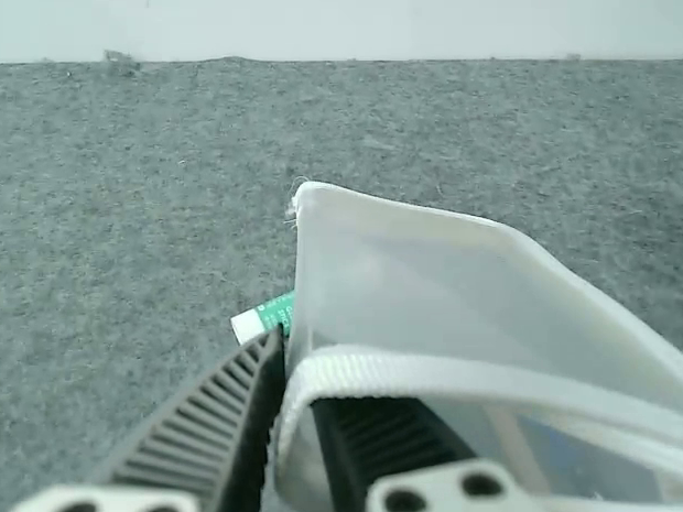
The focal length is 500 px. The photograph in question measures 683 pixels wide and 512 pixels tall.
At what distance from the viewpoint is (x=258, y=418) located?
9.8 centimetres

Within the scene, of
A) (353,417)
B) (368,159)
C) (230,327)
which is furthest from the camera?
(368,159)

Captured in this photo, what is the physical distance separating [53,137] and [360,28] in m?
0.282

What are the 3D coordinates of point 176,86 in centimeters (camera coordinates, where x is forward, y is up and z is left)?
(44.3, 15.1, 14.6)

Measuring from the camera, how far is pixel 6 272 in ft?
1.005

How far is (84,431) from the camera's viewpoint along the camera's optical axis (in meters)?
0.240

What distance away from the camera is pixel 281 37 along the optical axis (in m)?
0.465

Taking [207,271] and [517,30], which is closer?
[207,271]

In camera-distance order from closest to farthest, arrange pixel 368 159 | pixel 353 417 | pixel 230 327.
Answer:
pixel 353 417 < pixel 230 327 < pixel 368 159

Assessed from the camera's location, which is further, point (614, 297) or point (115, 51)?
point (115, 51)

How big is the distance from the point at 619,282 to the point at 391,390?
0.255 m

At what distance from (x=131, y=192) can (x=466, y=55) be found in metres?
0.333

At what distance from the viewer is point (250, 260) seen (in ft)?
1.016

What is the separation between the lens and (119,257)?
313 millimetres

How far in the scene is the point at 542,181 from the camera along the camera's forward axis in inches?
14.00

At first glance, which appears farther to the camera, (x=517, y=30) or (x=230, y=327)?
(x=517, y=30)

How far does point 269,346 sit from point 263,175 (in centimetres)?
26.7

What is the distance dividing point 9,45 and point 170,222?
31.8 centimetres

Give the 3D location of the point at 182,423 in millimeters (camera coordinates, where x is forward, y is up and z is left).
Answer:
(87, -29, 28)

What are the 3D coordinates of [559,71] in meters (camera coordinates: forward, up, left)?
(0.450, 0.166, -0.195)

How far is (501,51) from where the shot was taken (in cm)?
47.9

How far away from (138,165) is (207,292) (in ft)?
0.475

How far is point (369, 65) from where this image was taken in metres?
0.457
